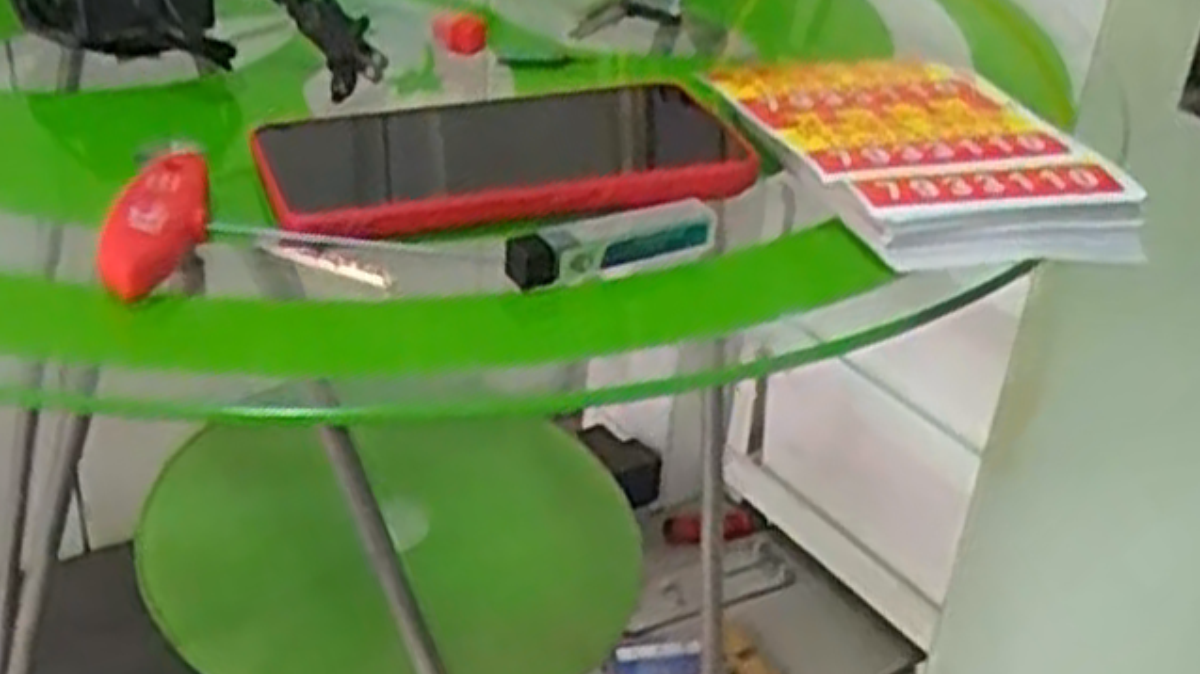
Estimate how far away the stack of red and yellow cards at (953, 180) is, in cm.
51.5
